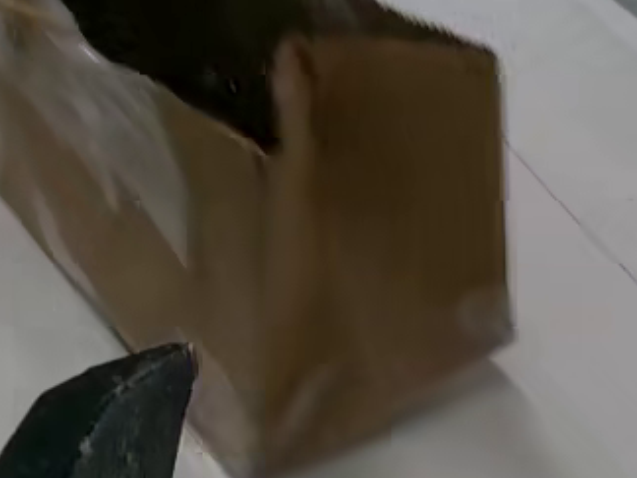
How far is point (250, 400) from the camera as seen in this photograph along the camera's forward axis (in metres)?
0.21

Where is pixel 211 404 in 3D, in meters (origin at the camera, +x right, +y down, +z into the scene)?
(-0.032, 0.050, 0.234)

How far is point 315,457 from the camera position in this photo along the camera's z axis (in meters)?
0.25

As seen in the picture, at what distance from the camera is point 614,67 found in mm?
510

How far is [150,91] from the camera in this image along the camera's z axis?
0.19 meters

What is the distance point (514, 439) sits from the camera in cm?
27.1

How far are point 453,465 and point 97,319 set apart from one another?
136mm

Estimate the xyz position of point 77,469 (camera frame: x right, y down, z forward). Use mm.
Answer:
(-21, 20, 68)

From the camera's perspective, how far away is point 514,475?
0.26m

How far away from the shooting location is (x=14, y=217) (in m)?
0.31

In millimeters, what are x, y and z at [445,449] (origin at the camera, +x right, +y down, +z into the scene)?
(44, 74, 263)

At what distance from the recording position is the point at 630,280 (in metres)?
0.35

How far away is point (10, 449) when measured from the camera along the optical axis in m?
0.07
